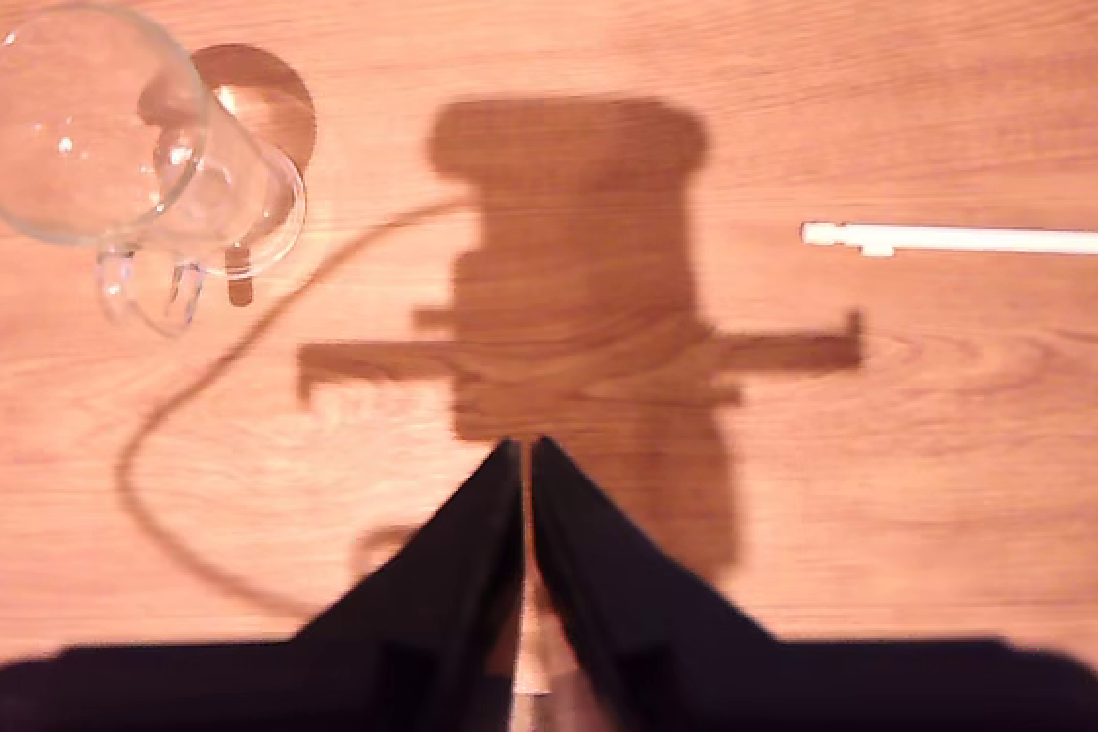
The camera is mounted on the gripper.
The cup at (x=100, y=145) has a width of 56 mm.
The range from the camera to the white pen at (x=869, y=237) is 321 mm.
